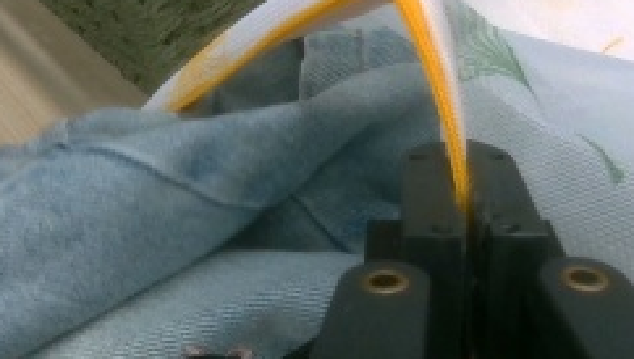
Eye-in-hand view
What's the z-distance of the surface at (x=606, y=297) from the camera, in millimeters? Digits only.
63

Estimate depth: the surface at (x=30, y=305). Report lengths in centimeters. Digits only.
11.1

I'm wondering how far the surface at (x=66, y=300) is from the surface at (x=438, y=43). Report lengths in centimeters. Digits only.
8.5

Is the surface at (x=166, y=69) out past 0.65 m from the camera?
no

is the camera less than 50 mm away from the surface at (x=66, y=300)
no

